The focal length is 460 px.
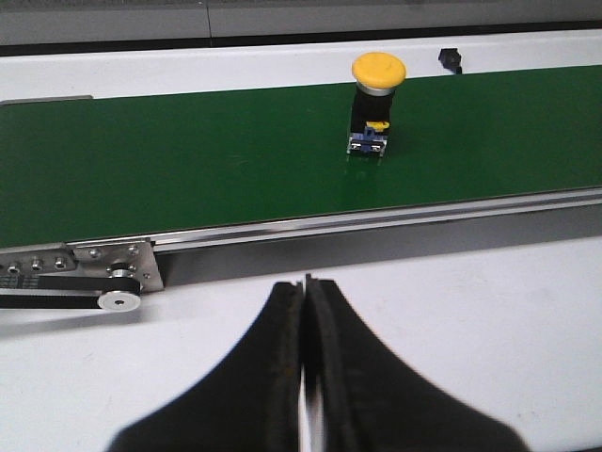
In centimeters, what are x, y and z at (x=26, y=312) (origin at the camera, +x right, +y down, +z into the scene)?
(-20.6, 8.0, 34.8)

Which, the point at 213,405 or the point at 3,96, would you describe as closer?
the point at 213,405

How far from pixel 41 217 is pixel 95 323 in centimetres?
8.7

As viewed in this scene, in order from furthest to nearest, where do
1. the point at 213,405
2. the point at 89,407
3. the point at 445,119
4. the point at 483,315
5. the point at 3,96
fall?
the point at 3,96 > the point at 445,119 > the point at 483,315 > the point at 89,407 > the point at 213,405

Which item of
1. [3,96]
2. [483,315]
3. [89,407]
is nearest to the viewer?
[89,407]

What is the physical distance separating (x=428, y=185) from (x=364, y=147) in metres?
0.057

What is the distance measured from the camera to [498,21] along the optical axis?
618 mm

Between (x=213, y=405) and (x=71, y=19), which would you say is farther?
(x=71, y=19)

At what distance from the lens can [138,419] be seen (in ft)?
0.991

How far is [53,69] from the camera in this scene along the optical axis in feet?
1.749

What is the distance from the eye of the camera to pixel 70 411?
0.305m

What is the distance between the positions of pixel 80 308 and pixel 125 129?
0.473ft

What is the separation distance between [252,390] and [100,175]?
1.026 ft

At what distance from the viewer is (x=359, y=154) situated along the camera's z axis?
368 millimetres

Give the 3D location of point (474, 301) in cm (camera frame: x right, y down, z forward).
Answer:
(13.7, 7.7, 36.9)

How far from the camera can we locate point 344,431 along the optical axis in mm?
64

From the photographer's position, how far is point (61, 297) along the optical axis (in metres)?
0.309

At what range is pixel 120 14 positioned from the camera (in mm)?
534

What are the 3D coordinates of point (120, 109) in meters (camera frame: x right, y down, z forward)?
(-0.152, -0.080, 0.391)

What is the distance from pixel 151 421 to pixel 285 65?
0.537 meters

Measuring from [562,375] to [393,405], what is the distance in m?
0.334

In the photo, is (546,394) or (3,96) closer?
(546,394)

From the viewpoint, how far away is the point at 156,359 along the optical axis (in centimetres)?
32.9
